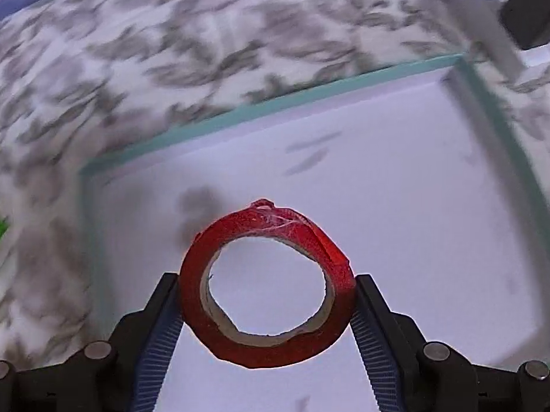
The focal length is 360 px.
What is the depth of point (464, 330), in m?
0.192
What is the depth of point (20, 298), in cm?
23.0
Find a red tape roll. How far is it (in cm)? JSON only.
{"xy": [267, 221], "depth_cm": 11.1}
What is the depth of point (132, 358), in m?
0.071
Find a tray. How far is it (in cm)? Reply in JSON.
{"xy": [404, 160], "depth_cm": 23.4}
